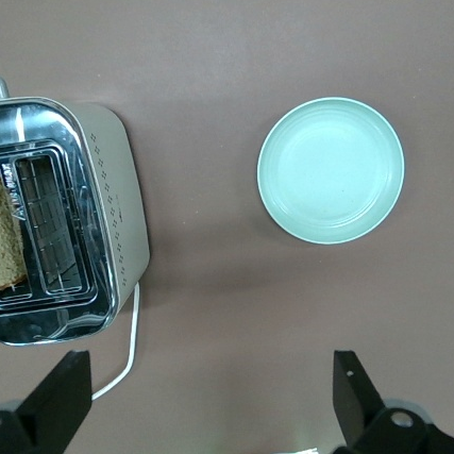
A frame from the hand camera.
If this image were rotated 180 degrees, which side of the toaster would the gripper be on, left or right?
left
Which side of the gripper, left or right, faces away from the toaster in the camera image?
right
